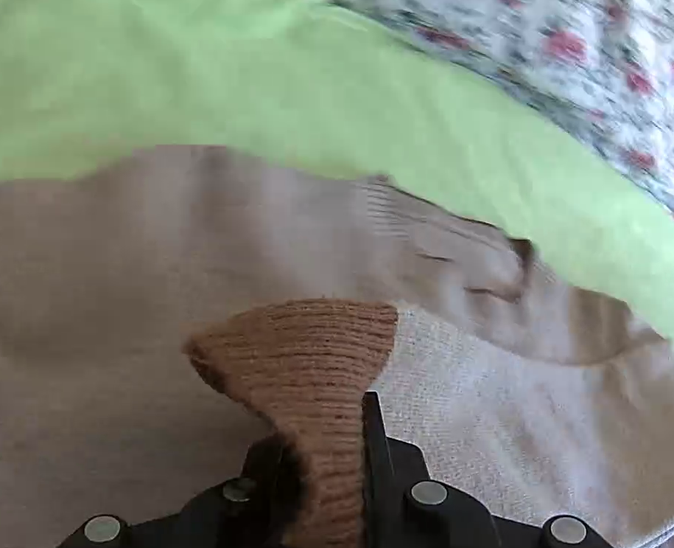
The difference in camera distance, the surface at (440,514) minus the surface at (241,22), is -24.1 cm.
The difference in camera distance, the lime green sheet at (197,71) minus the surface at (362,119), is -4.7 cm.
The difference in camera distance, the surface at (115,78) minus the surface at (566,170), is -15.6 cm.
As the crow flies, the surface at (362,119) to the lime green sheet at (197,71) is 13.1 cm.
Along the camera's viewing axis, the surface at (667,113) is 40.1 cm out.
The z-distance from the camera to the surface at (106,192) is 20.5 cm.
